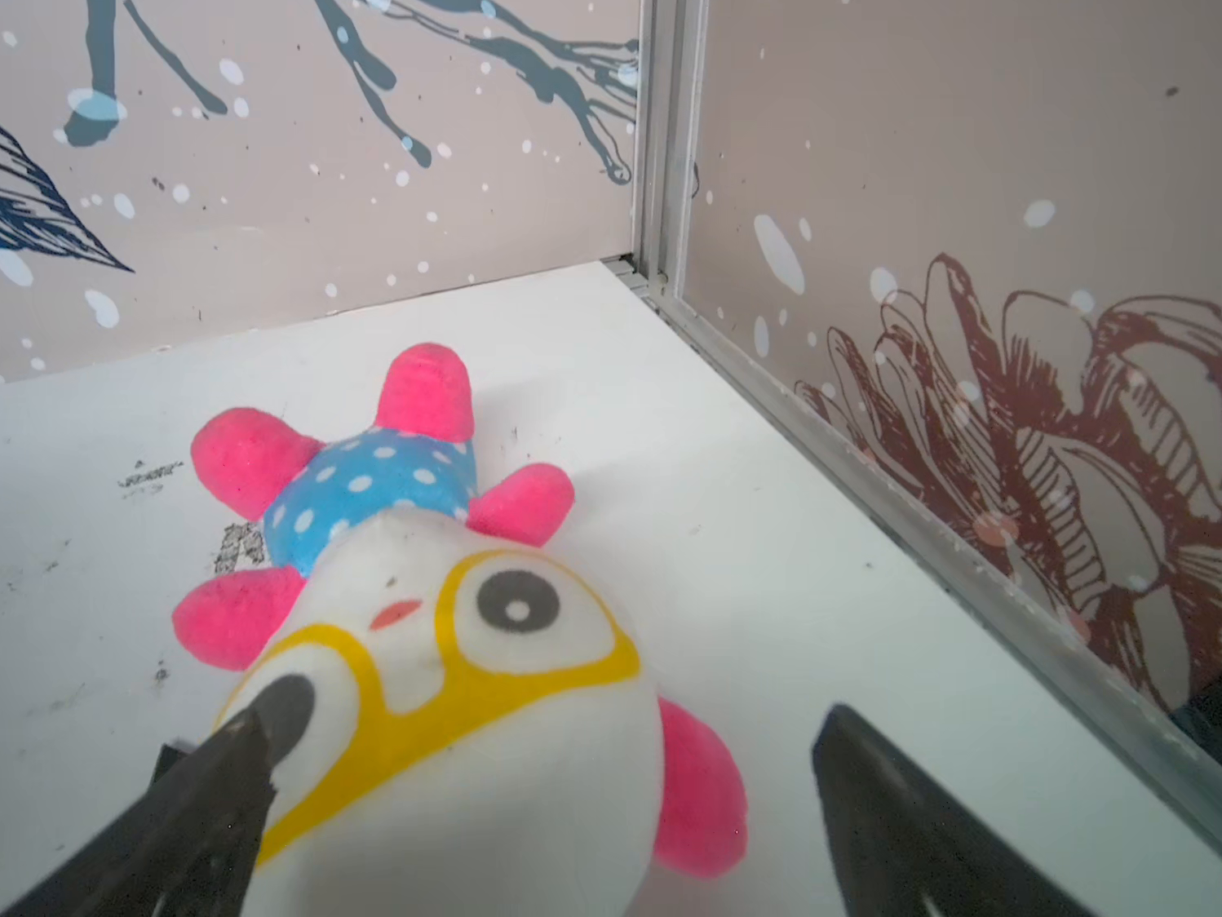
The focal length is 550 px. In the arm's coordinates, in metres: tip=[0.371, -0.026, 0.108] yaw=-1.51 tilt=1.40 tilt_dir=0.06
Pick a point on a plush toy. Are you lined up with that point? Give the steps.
Plush toy: at (491, 776)
Where the gripper would land if lowered vertically: (542, 793)
Offset right in the image ≈ -0.010 m
Offset up in the image ≈ 0.003 m
Image right, in the arm's axes = (cos(yaw), sin(yaw)) = (cos(-1.51), sin(-1.51)) = (0.061, -0.998)
Image up, in the arm's axes = (-sin(yaw), cos(yaw)) = (0.998, 0.061)
Move = offset right × image right + offset up × image up = -0.010 × (0.061, -0.998) + 0.003 × (0.998, 0.061) = (0.002, 0.010) m
Target = tip + move = (0.371, -0.026) + (0.002, 0.010) = (0.373, -0.016) m
Length of the move = √(0.002² + 0.010²) = 0.010 m
Lined up (within 0.02 m)? 0.010 < 0.02, so yes
